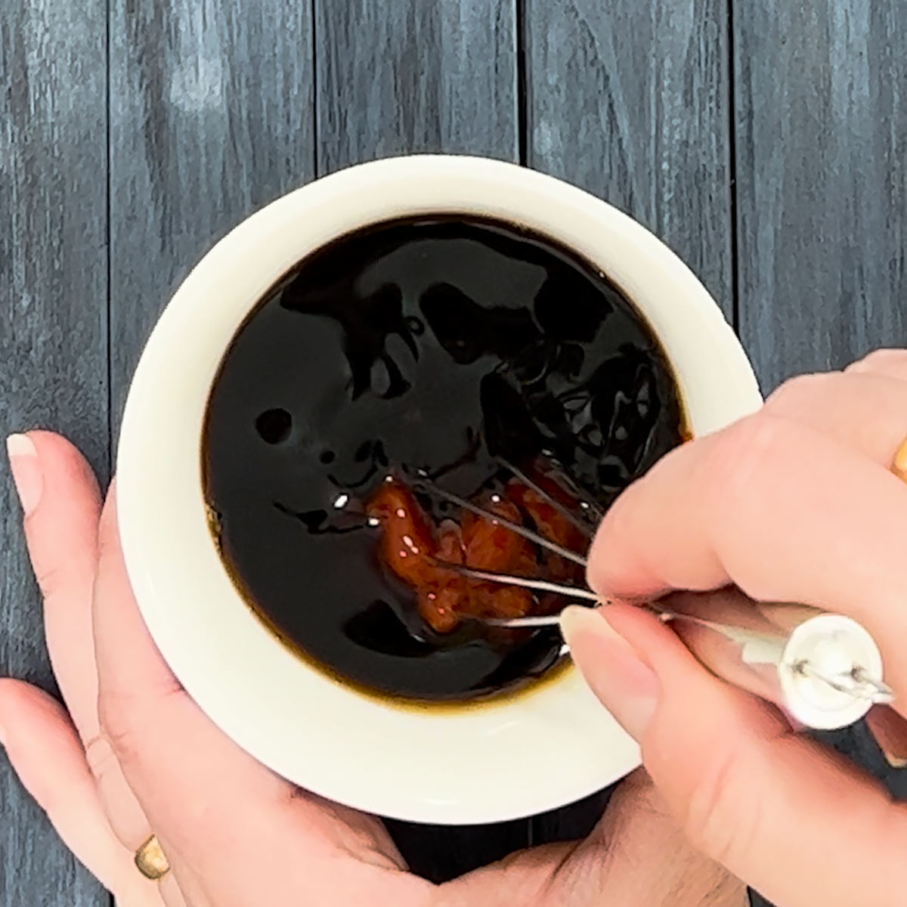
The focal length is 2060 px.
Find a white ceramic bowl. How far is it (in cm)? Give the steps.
Pixel: (236, 641)
Endpoints: (331, 795), (440, 160)
Apparent size = √((440 - 331)² + (795 - 160)²) = 644 px
Actual size ≈ 10.5 cm
Depth = focal length · actual size / apparent size = 2060 · 10.5 / 644 = 33.6 cm
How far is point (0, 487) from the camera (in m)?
0.403
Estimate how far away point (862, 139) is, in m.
0.397
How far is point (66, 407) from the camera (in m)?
0.399
